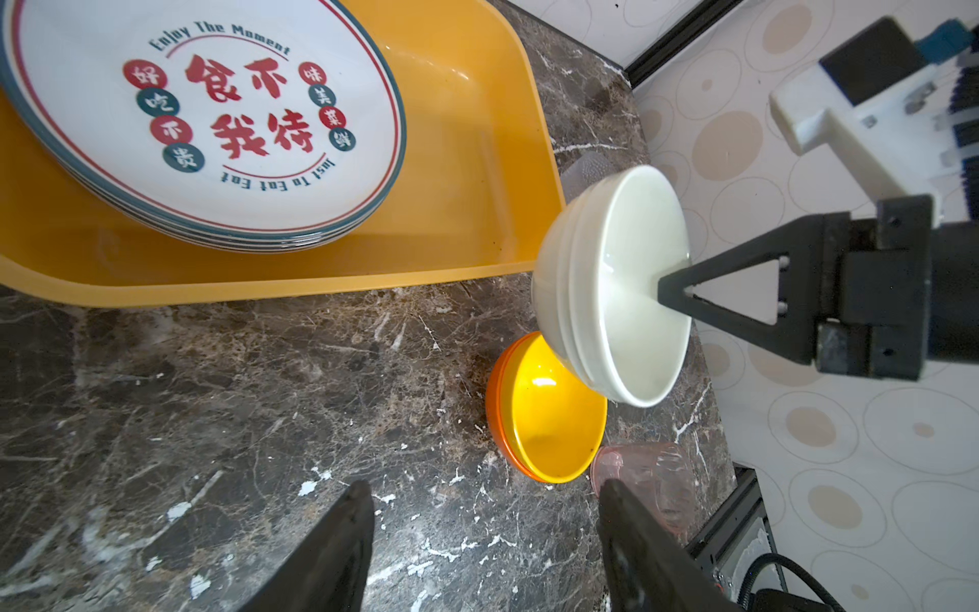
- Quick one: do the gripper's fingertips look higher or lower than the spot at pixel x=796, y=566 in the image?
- Higher.
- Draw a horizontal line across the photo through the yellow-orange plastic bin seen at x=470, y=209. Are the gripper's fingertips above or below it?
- Below.
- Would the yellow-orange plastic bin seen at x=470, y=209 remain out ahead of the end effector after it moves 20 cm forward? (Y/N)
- Y.
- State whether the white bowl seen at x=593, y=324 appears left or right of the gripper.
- Right.
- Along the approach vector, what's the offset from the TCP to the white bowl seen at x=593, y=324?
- ~6.5 cm.
